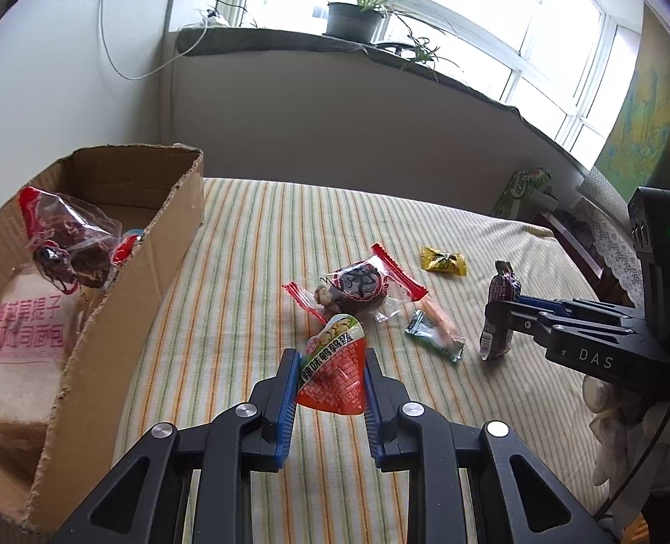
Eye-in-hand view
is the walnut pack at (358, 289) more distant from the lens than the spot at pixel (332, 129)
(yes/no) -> no
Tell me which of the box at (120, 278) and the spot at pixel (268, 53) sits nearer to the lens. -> the box at (120, 278)
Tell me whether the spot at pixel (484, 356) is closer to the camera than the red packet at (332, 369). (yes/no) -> no
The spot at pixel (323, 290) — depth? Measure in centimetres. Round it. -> around 18 cm
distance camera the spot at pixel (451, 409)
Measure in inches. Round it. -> around 6 in
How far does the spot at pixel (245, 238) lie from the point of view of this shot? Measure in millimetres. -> around 219 mm
